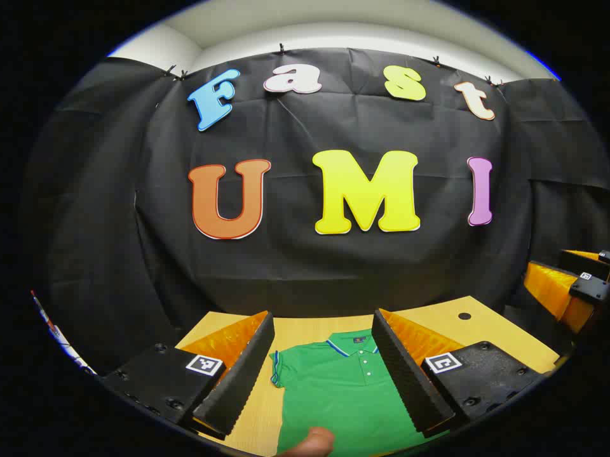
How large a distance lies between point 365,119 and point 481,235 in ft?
2.195

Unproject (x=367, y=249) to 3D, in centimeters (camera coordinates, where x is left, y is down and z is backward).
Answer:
(-19.7, 7.4, -61.5)

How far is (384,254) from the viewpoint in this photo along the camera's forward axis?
0.614 m

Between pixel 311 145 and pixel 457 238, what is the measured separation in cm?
63.0

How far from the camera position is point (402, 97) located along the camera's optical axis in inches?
22.00

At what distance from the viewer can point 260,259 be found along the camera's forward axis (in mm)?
639

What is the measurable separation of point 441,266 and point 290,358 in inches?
23.67

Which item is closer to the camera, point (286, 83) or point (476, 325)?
point (476, 325)

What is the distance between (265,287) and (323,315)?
0.751 ft

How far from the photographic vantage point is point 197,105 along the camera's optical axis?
62.6 cm

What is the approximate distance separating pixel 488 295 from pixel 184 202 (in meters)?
1.321

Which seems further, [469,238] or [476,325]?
[469,238]

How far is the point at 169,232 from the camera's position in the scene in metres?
0.621

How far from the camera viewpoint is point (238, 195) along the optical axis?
0.638 metres

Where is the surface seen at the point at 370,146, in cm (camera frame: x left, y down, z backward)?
(-20.8, -31.0, -59.5)

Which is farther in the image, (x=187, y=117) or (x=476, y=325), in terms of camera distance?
(x=187, y=117)

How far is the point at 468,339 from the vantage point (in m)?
0.353

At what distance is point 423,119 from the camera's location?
564 mm

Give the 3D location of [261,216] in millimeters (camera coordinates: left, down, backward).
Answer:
(139, -42, -635)

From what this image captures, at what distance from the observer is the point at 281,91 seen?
0.597 metres

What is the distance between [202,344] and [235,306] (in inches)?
25.86
